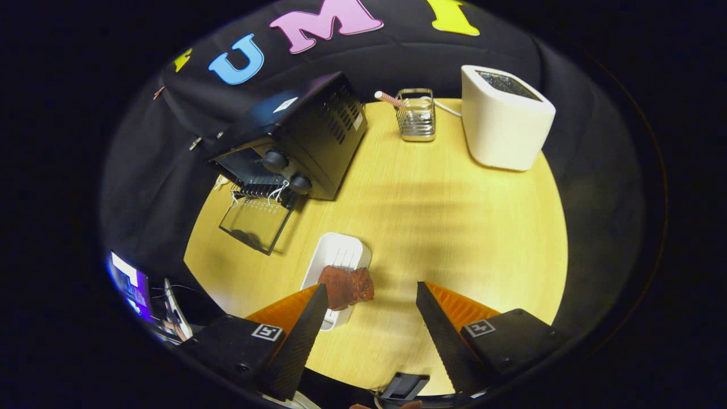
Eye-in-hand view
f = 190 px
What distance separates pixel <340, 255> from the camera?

Around 26.2 centimetres.

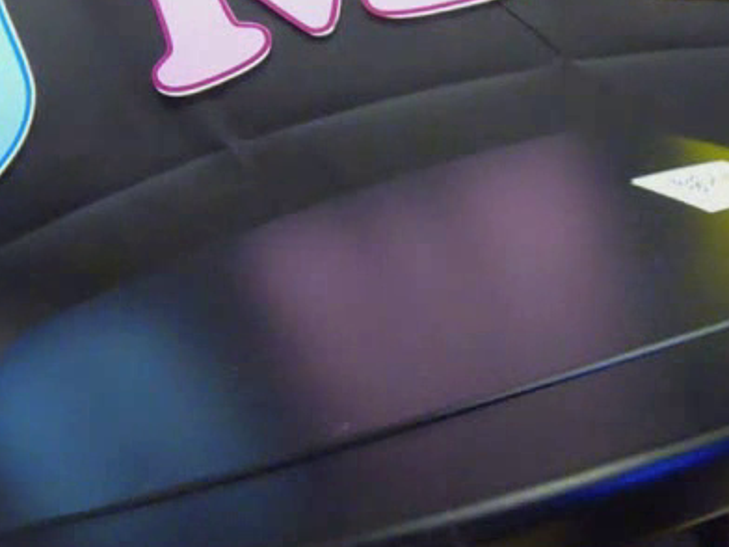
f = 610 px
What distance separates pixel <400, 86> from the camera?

Around 52.8 centimetres.

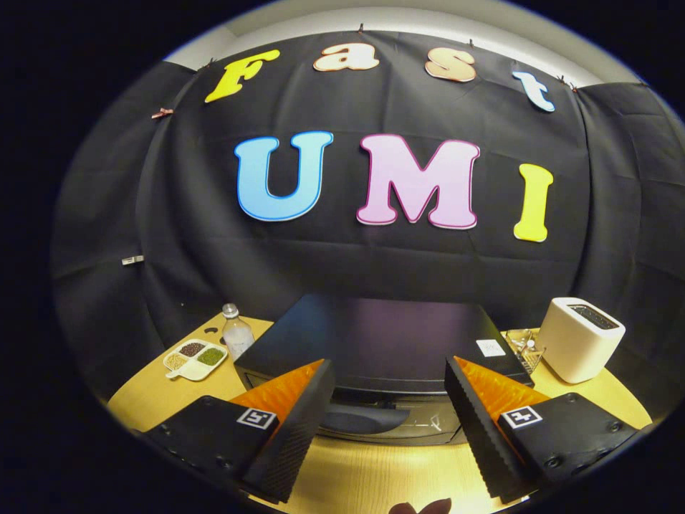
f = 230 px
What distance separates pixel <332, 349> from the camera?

Around 23.3 centimetres.

